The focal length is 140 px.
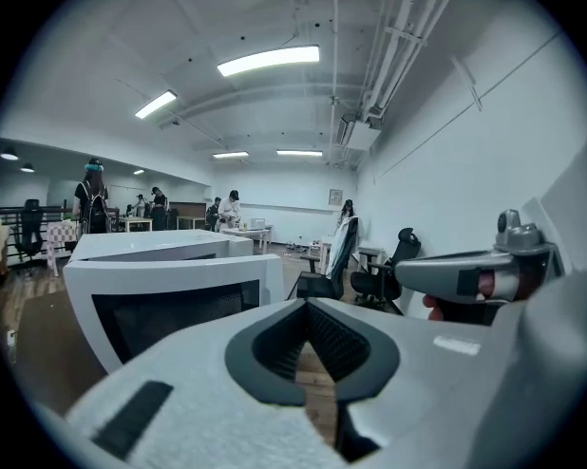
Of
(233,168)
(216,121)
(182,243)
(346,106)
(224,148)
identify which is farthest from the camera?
(233,168)

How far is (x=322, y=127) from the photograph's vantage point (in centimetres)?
306.9

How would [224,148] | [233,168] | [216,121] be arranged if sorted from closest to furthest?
[216,121], [224,148], [233,168]

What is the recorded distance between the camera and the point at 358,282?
1470mm

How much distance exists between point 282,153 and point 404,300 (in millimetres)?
4132

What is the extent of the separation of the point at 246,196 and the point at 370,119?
4.705 meters

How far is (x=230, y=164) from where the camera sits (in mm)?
5286

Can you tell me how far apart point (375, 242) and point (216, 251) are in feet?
9.643

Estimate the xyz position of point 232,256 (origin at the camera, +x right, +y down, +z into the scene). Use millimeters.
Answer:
(-172, 63, 387)

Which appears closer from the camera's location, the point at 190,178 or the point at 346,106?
the point at 346,106

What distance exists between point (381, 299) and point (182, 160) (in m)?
6.199

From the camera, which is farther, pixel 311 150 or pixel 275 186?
pixel 275 186

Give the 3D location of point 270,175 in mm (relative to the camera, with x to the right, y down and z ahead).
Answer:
(-883, -2220, 5105)

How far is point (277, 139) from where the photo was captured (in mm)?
3760

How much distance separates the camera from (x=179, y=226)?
18.507ft

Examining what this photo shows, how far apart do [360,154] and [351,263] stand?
3215 millimetres

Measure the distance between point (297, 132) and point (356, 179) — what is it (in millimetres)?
2577

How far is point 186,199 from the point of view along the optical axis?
214.57 inches

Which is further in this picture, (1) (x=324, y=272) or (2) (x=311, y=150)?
(2) (x=311, y=150)

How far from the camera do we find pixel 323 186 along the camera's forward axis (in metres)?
4.868

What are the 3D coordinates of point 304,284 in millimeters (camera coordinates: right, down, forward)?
(101, 472, 1313)

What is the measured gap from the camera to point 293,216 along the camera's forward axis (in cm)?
518.0

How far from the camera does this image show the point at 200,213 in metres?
5.371
